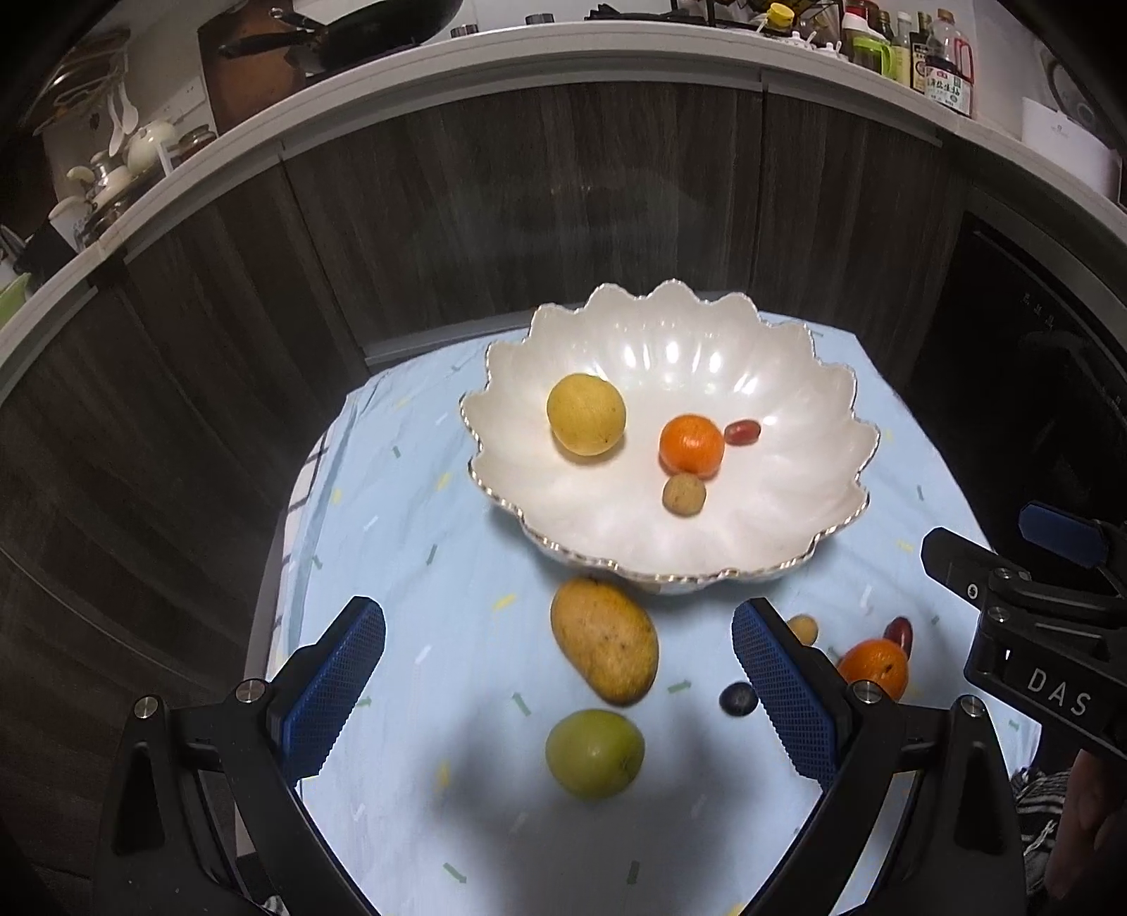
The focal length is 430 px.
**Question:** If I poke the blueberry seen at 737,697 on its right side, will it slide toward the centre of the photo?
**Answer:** yes

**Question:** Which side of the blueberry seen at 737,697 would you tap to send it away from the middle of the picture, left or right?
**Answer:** left

